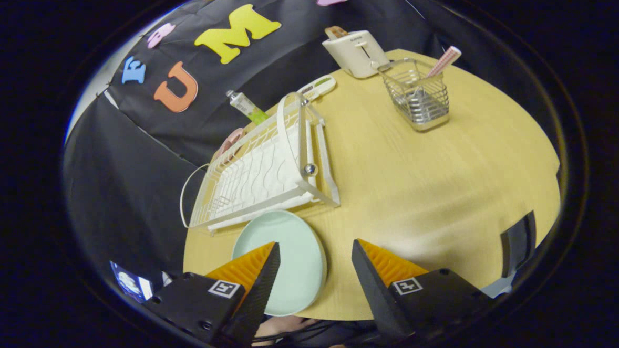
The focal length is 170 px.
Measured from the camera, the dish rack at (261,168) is 16 in away.
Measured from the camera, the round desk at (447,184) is 5 in away.
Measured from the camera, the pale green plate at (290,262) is 8 in away.
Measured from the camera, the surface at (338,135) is 12 in away.
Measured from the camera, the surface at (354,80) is 16 in away.
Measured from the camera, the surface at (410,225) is 6 in away.
